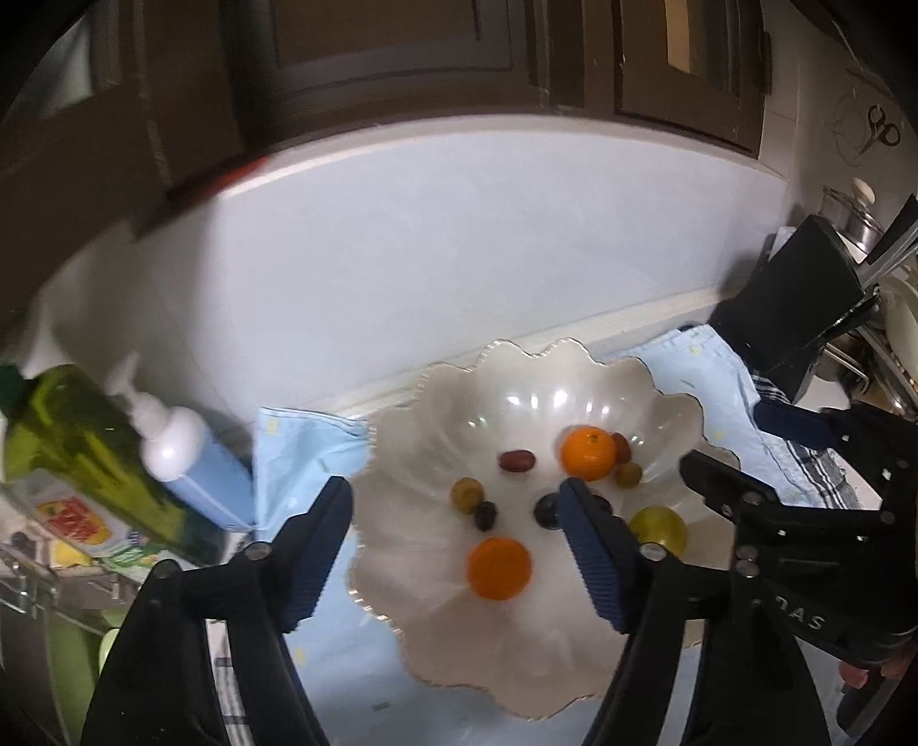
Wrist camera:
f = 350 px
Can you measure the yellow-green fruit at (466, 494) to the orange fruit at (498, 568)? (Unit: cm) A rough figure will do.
approx. 7cm

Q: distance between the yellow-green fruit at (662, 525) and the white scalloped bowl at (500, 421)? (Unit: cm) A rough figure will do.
approx. 16cm

